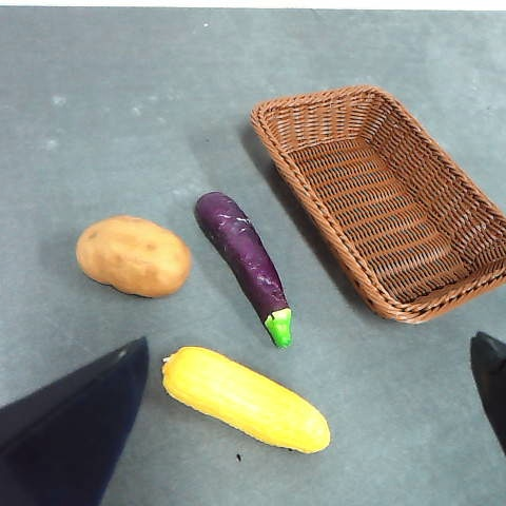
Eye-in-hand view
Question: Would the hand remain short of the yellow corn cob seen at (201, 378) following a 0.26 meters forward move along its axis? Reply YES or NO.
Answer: NO

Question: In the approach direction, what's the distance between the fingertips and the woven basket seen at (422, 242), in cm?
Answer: Approximately 39 centimeters

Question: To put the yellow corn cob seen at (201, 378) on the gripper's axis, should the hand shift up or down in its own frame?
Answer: Down

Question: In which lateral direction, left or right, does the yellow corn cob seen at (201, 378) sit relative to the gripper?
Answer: Left

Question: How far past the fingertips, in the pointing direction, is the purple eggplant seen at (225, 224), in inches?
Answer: Approximately 12 inches

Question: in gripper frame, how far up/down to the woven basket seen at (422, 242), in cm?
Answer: Down by 10 centimeters

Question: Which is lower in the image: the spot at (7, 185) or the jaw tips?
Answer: The jaw tips

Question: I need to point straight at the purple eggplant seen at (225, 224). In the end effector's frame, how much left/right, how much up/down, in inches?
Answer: Left by 3 inches / down by 2 inches

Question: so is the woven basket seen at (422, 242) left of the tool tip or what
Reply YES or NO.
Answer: NO

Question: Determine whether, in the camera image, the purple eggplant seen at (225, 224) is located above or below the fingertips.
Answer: Above

